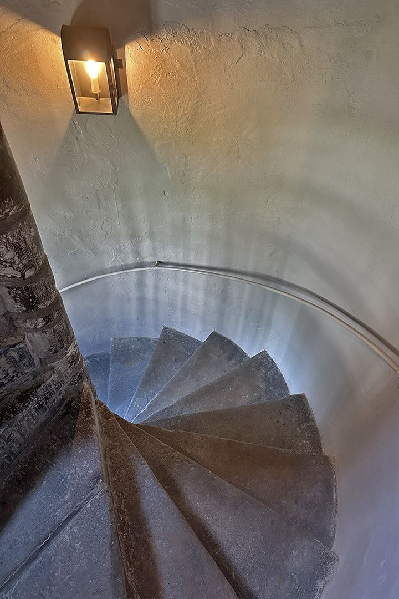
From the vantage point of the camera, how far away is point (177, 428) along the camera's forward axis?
266cm

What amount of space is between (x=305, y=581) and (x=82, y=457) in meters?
1.30

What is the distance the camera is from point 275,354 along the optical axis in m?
3.54

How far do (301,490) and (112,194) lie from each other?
8.19 ft

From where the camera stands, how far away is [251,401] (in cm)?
314

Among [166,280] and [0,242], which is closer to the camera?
[0,242]

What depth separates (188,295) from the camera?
367cm

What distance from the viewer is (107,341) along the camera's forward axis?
412 cm

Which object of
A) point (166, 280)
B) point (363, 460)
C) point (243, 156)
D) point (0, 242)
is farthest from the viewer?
point (166, 280)

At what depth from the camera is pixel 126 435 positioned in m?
2.02

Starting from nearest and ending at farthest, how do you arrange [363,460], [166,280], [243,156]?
[363,460]
[243,156]
[166,280]

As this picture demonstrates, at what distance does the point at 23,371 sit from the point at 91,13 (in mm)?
1791

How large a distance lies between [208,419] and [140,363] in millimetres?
1589

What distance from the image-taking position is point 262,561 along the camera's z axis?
1.75 m

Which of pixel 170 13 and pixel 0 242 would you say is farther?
pixel 170 13

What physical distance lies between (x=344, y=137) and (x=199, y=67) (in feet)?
3.05

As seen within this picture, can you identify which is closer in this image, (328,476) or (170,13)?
(170,13)

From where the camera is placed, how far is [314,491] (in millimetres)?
2188

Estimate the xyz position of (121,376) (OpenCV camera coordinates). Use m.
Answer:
(-0.90, 0.89, 3.98)

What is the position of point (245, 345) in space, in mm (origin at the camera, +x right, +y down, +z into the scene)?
(511, 511, 3871)

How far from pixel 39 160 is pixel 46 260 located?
1.29 m

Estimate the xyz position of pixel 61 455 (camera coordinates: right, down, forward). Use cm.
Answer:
(-70, 79, 176)

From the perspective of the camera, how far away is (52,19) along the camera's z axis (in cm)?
174
